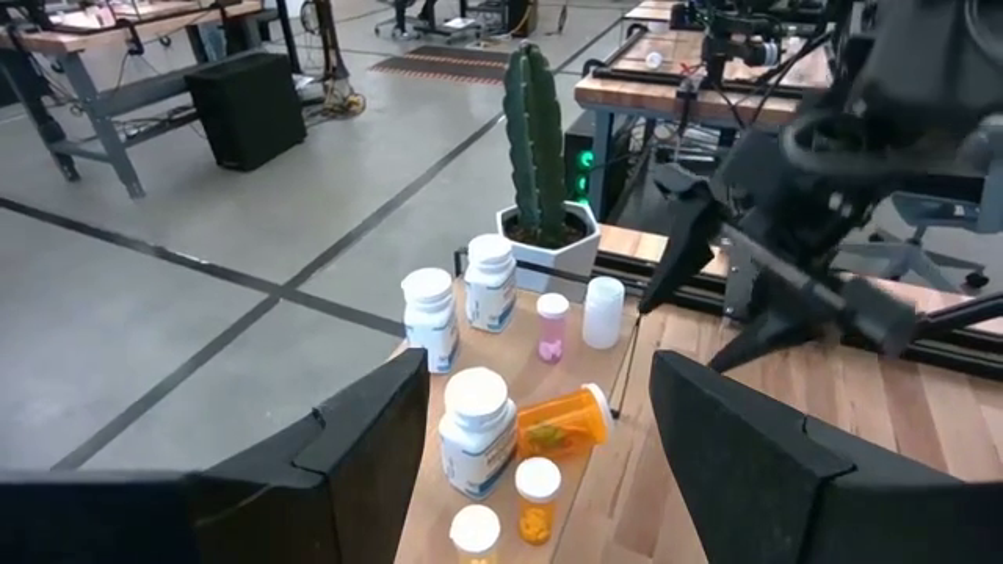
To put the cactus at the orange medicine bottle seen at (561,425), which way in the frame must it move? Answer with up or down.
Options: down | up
down
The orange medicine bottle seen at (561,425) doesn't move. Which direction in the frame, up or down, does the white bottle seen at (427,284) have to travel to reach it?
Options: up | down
down
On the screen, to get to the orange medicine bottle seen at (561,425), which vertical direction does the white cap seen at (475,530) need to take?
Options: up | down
up
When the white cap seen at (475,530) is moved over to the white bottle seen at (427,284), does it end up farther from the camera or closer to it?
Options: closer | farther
farther
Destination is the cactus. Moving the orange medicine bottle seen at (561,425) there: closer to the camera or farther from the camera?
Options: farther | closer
farther
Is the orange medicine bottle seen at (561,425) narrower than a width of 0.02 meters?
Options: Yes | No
No
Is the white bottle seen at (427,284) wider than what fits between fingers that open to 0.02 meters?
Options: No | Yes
Yes
